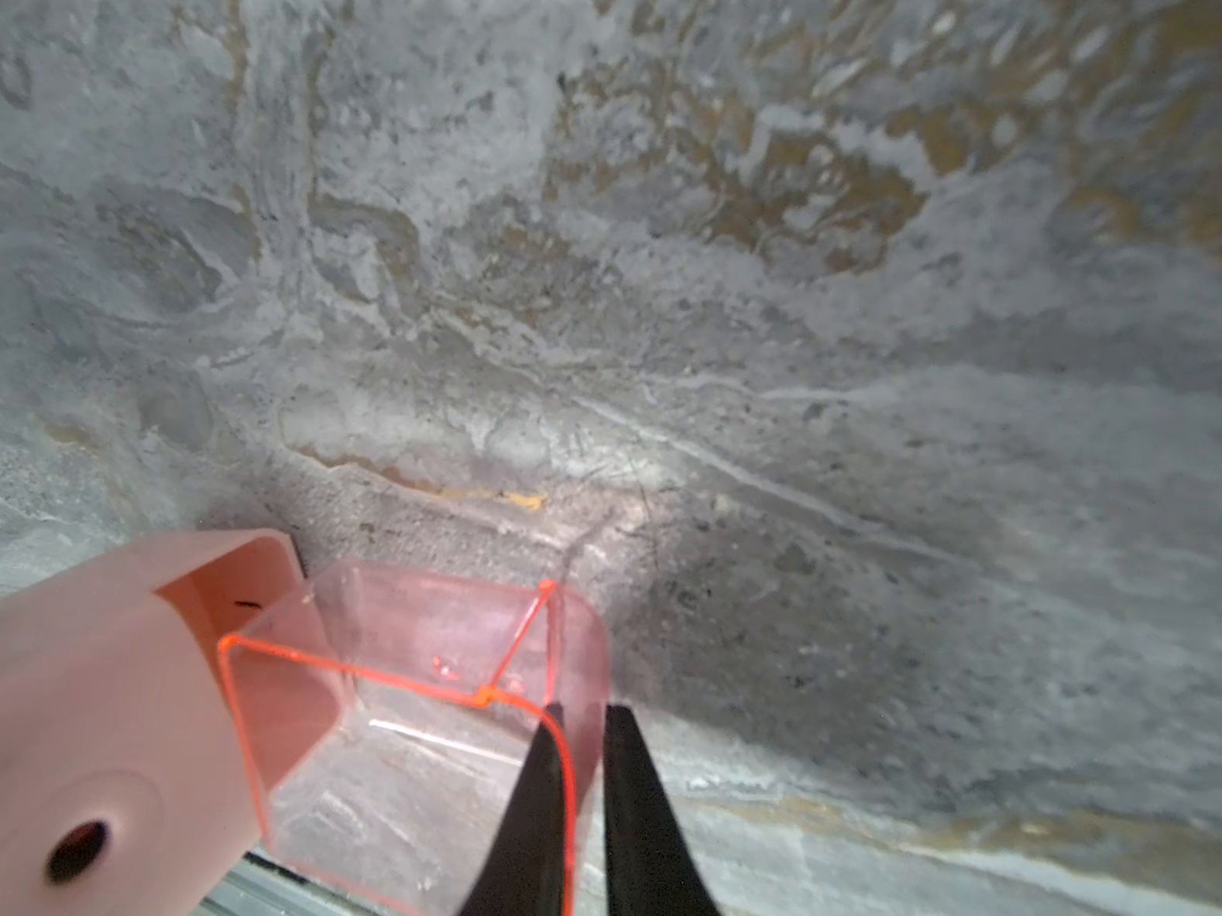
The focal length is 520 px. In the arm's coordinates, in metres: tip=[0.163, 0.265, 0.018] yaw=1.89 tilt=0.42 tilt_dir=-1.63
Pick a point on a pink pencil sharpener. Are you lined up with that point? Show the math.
Pink pencil sharpener: pixel (55, 712)
Where the gripper would land: (615, 694)
Offset right in the picture ≈ -0.076 m
Offset up in the picture ≈ 0.012 m (measured parallel to the ground, though from here the point appears below the landing spot)
Picture right, in the arm's axes = (cos(yaw), sin(yaw)) = (cos(1.89), sin(1.89)) = (-0.314, 0.949)
Picture up, in the arm's axes = (-sin(yaw), cos(yaw)) = (-0.949, -0.314)
Move = offset right · picture right + offset up · picture up = -0.076 · (-0.314, 0.949) + 0.012 · (-0.949, -0.314) = (0.012, -0.076) m
New position = tip + move = (0.163, 0.265) + (0.012, -0.076) = (0.175, 0.189) m
Distance to move = √(0.012² + (-0.076)²) = 0.077 m
Lined up (within 0.02 m)? 0.077 ≥ 0.02, so no
